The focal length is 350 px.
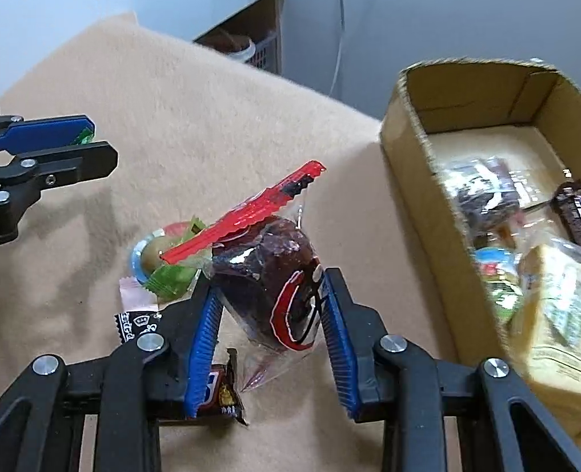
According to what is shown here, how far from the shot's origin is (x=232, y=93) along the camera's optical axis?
0.253 m

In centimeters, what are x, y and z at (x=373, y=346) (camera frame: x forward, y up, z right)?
(8.6, -2.8, 2.1)

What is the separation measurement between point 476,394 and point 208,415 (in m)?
0.121

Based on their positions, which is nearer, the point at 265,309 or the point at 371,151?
the point at 265,309

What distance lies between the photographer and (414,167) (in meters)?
0.178

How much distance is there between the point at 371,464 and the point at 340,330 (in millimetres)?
113

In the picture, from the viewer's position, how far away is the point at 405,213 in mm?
210

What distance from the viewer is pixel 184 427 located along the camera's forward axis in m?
0.157

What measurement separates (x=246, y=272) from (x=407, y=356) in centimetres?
5.5

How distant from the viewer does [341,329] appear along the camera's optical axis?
93mm

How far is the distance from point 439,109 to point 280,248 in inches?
6.93

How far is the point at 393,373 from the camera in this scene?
3.05 inches

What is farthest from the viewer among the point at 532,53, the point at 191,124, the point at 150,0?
the point at 532,53

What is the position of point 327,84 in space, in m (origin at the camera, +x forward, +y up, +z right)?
(0.753, 0.345, 0.088)

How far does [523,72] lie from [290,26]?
0.614 meters

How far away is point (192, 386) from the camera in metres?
0.075

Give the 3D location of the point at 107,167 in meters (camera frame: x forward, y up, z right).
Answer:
(0.159, 0.033, -0.092)

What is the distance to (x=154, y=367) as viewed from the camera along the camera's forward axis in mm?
75

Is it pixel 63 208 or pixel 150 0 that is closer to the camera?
pixel 63 208

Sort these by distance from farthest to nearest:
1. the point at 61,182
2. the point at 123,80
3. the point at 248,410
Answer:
1. the point at 123,80
2. the point at 248,410
3. the point at 61,182

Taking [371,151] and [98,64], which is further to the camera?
[98,64]

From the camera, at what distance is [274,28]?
0.689 meters
